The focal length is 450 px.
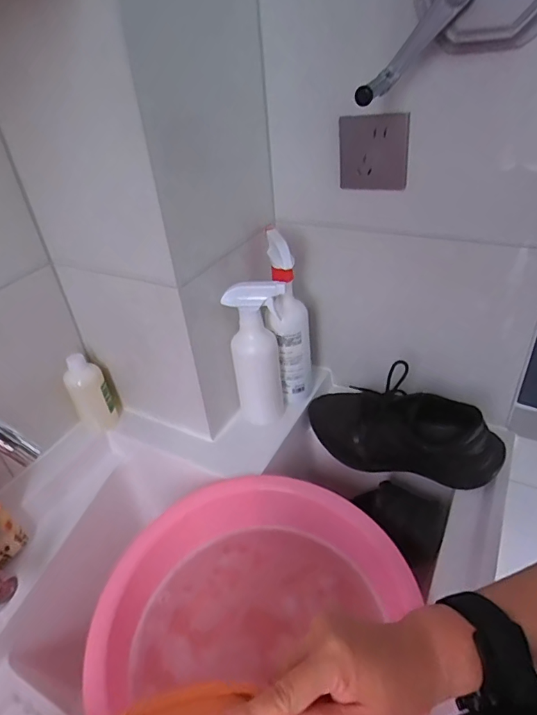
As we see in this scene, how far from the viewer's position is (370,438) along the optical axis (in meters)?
0.660

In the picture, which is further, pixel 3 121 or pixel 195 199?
pixel 195 199

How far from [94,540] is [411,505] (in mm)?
468

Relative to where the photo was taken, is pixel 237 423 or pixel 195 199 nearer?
pixel 237 423

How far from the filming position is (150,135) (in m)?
0.745

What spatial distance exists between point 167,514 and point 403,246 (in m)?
0.492

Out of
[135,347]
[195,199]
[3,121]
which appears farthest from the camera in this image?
[195,199]

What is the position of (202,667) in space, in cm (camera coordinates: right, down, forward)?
(-7.6, 35.6, 52.1)

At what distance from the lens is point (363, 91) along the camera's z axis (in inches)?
16.84

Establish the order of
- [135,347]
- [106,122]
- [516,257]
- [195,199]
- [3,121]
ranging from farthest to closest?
1. [195,199]
2. [135,347]
3. [516,257]
4. [3,121]
5. [106,122]

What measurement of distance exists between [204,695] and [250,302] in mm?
442

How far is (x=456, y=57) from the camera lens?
0.473m

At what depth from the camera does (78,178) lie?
526 millimetres

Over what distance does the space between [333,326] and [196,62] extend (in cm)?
44.5

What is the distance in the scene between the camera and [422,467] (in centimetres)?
64.1

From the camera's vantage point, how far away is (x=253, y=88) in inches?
23.74

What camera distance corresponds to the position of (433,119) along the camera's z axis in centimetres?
51.3

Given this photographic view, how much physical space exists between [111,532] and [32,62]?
62.5 centimetres

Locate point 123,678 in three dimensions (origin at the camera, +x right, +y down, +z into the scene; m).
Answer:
(-0.158, 0.350, 0.496)

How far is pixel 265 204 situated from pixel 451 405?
402 millimetres

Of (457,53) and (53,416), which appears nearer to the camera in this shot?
(457,53)

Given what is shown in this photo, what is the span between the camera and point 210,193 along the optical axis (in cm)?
76.5

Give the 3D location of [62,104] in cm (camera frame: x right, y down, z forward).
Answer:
(-21.5, -26.4, 47.5)
